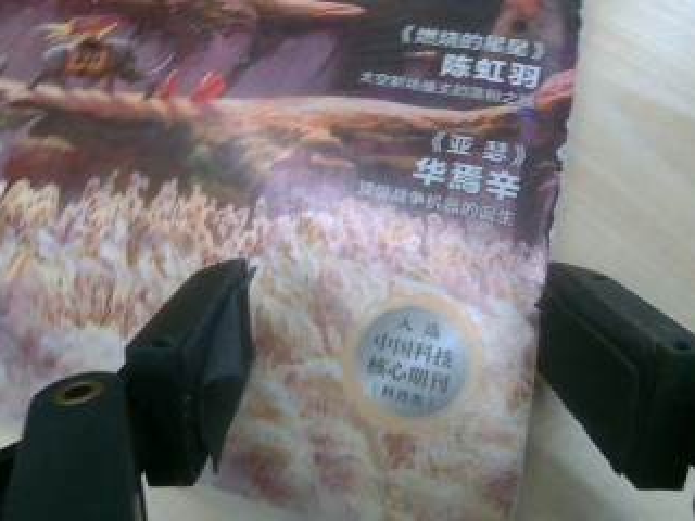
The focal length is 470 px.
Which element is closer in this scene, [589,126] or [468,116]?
[468,116]

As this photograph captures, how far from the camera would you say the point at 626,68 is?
0.134 meters

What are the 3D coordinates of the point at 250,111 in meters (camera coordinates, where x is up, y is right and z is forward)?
(0.036, -0.023, 0.113)

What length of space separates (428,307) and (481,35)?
0.233 feet

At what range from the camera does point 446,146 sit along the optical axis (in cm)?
10.2

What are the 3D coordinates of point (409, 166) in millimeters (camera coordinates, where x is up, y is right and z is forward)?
(20, 13, 101)

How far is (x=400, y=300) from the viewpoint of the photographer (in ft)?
0.298

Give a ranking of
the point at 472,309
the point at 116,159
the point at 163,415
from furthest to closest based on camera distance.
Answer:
the point at 116,159, the point at 472,309, the point at 163,415

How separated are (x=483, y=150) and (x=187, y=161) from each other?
6.6cm

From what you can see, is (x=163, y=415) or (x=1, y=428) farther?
(x=1, y=428)

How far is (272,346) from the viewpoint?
9.1 cm

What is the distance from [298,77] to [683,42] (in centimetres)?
11.3

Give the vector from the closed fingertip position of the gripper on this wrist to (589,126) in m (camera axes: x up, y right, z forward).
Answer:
(0.045, 0.057, 0.016)

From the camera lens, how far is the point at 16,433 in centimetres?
9.3

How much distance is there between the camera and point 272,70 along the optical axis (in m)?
0.118

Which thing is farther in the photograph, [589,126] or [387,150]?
[589,126]

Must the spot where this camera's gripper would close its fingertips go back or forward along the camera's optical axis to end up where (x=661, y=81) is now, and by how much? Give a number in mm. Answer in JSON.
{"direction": "forward", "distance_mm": 19}

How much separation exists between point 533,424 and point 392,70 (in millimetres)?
87

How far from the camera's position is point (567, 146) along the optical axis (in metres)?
0.127

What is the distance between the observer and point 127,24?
13.3 centimetres

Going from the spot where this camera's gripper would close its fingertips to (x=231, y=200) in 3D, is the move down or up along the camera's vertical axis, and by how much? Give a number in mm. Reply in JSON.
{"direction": "up", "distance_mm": 21}

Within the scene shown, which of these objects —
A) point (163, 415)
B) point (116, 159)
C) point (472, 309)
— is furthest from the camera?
point (116, 159)

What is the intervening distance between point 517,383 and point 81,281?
0.090 m

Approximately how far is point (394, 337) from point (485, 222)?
30 mm

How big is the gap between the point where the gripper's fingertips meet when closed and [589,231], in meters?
0.054

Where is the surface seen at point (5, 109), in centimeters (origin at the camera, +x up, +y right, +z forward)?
(4.0, -9.0, 12.3)

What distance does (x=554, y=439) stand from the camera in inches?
4.00
